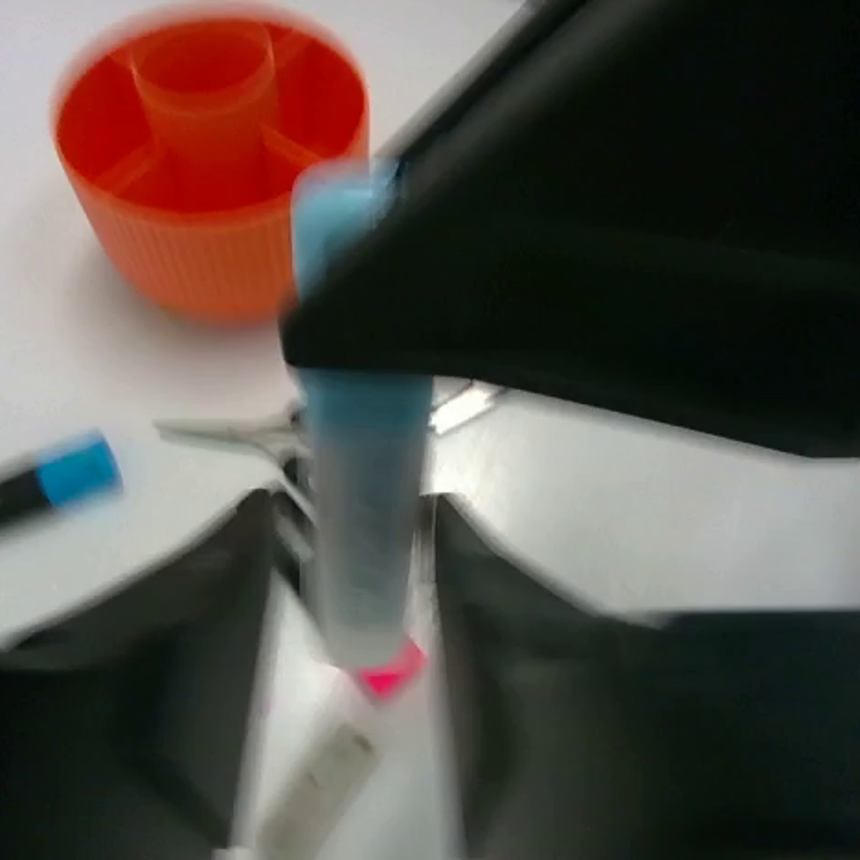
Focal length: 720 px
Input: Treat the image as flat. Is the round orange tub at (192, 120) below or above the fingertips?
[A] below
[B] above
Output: [B] above
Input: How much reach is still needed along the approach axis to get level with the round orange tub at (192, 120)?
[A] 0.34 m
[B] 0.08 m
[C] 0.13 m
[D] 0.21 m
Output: [D] 0.21 m
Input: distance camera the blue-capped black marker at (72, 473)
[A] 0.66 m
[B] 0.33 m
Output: [B] 0.33 m
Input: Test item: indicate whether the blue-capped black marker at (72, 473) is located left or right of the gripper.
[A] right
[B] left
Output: [B] left
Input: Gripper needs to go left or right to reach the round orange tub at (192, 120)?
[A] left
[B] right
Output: [A] left
